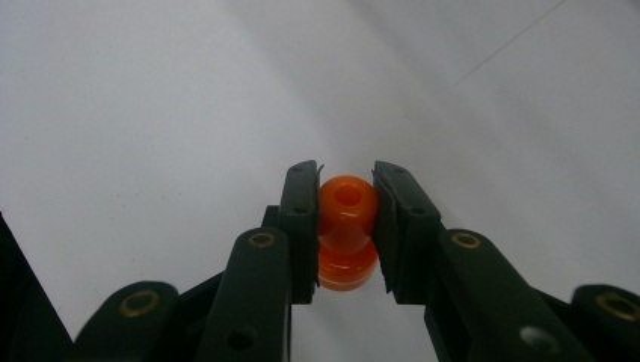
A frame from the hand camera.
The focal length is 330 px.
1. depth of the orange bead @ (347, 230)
94 millimeters
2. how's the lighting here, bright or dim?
Fairly dim and soft, with the background looking greyish.
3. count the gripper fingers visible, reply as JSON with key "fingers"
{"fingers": 2}
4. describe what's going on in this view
A dark gripper is closed around a small shiny orange piece, rounded on top with a hole in it and narrower in the middle. Behind it is a mostly bare white or light grey surface with soft shadows and a thin dark line near the upper right.
